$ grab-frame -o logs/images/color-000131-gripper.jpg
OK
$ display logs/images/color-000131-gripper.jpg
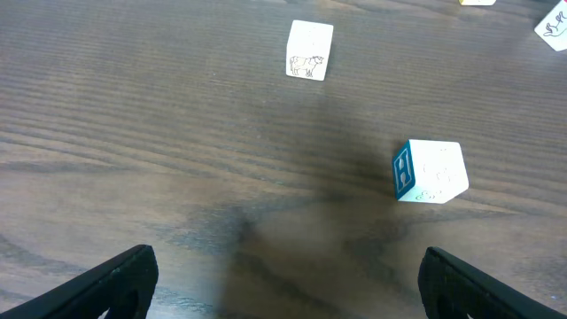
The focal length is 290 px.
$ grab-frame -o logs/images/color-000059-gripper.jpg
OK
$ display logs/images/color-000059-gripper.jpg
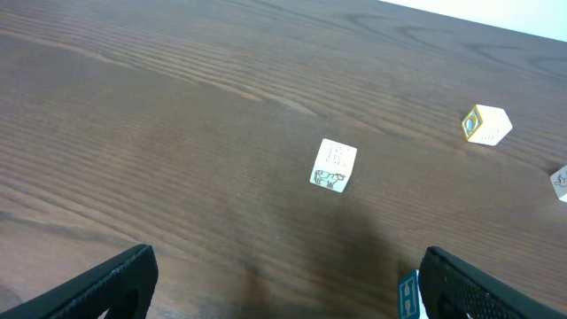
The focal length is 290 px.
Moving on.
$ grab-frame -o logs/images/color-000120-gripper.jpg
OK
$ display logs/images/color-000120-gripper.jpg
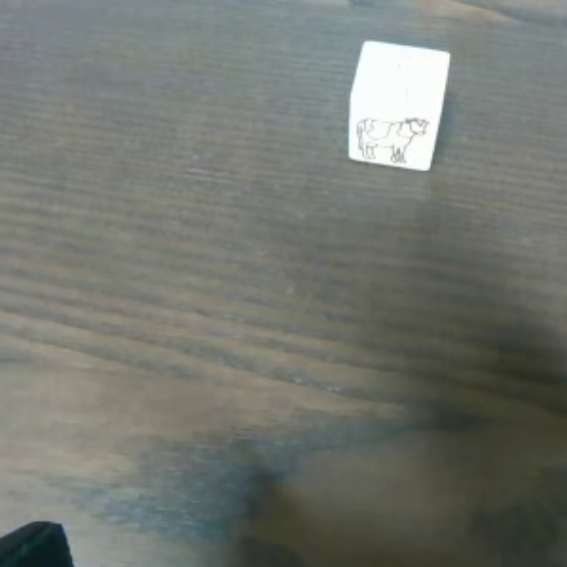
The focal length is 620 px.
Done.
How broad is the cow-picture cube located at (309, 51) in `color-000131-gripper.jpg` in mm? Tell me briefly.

Around 30 mm, I'd say.

